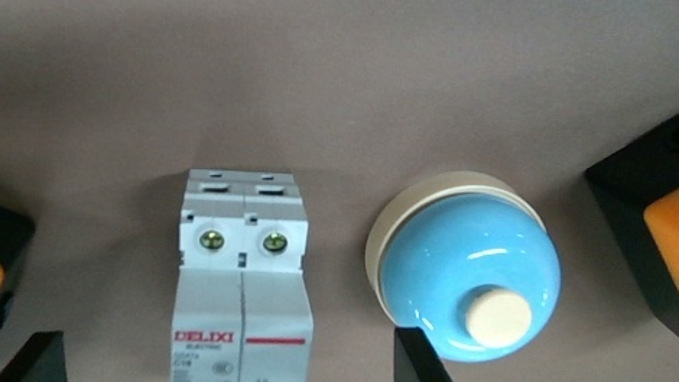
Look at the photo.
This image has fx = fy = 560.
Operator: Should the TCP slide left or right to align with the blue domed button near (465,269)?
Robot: right
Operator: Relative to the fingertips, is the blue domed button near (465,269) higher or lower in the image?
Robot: higher
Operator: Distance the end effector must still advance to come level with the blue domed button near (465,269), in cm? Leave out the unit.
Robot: 0.8
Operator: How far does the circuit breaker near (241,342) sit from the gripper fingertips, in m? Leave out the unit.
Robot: 0.026
